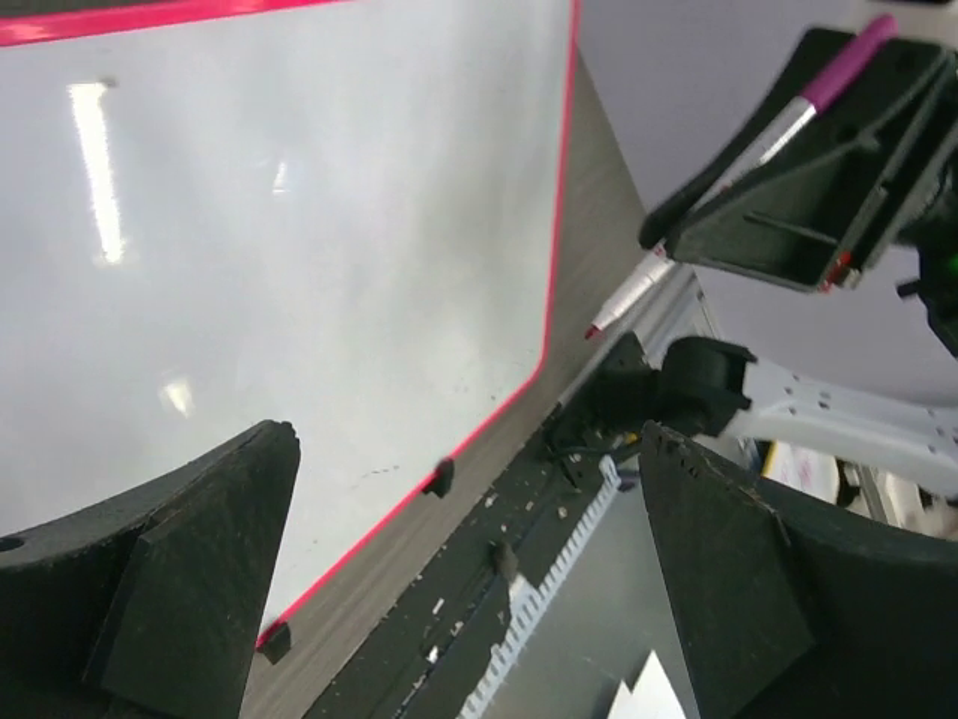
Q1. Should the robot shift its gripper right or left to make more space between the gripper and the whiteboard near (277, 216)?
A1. Right.

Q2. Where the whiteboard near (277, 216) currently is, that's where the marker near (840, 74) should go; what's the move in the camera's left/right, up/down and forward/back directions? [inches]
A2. 8.8 inches to the left, 2.3 inches down and 0.1 inches back.

